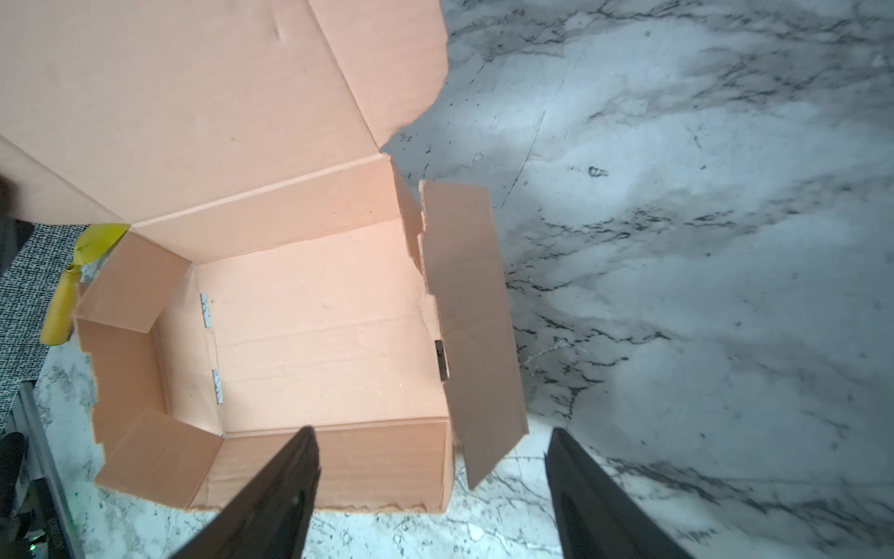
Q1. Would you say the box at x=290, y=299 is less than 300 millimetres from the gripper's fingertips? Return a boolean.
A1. true

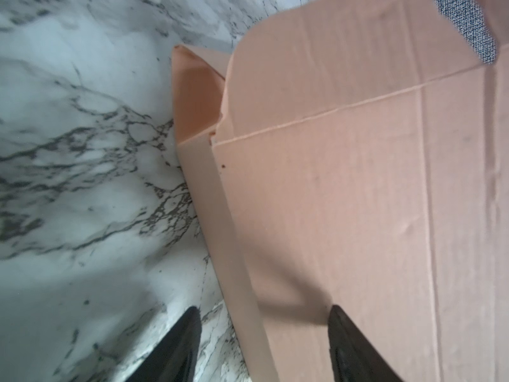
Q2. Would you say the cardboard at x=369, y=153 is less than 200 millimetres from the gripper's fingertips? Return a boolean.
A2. true

